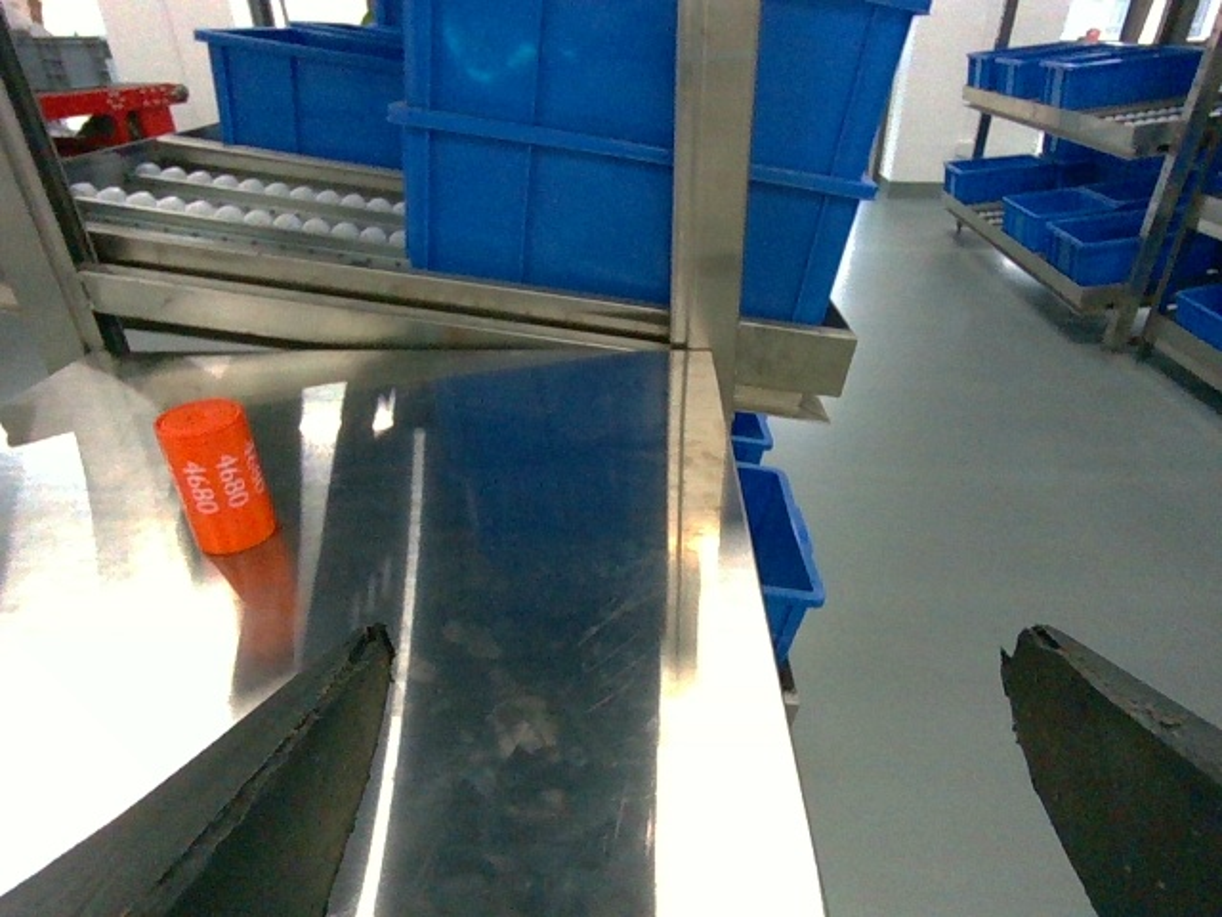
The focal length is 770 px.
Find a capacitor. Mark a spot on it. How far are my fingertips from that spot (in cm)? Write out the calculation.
Where the fingertips would meet: pixel (692, 650), depth ≈ 10.1 cm
Capacitor: pixel (218, 474), depth ≈ 43.5 cm
Ahead = object depth − fingertip depth = 43.5 − 10.1 = 33.4 cm
Right of the fingertips ≈ -24.0 cm
Down from the fingertips ≈ -2.4 cm
Distance = √(ahead² + right² + down²) = √(33.4² + (-24.0)² + (-2.4)²) = 41.2 cm
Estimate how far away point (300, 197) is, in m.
1.080
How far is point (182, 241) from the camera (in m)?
0.762
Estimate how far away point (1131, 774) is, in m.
0.076
